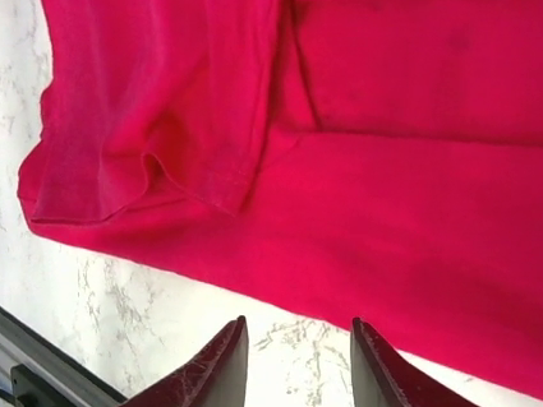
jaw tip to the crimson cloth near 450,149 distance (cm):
8
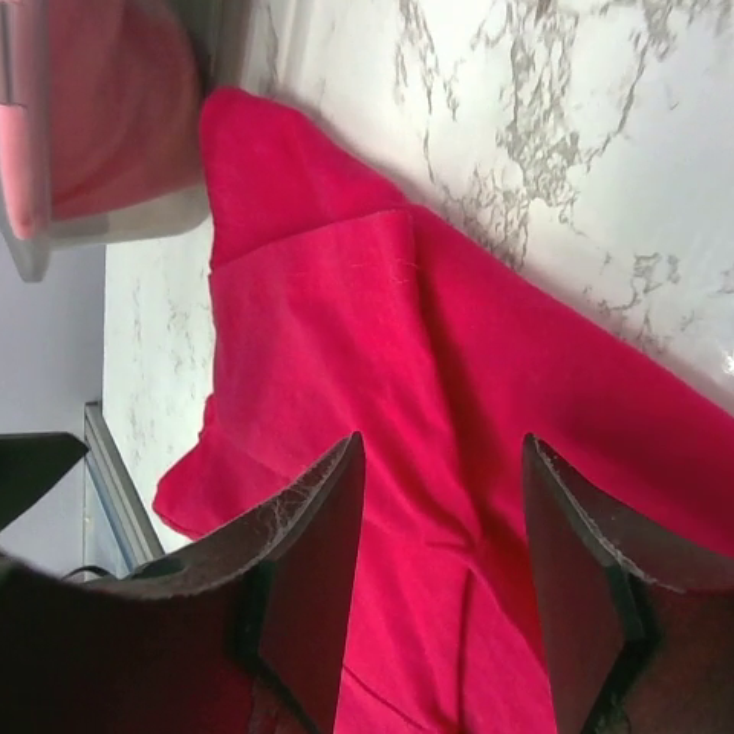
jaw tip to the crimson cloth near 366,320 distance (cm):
7
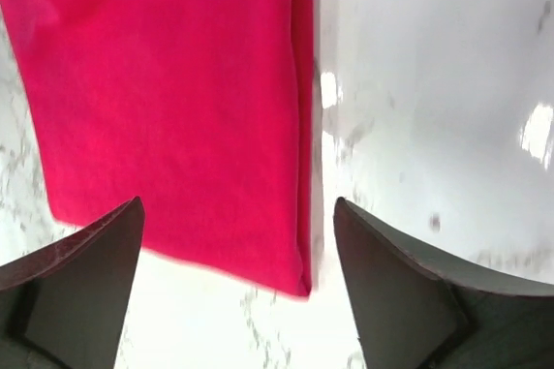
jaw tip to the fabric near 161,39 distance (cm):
13
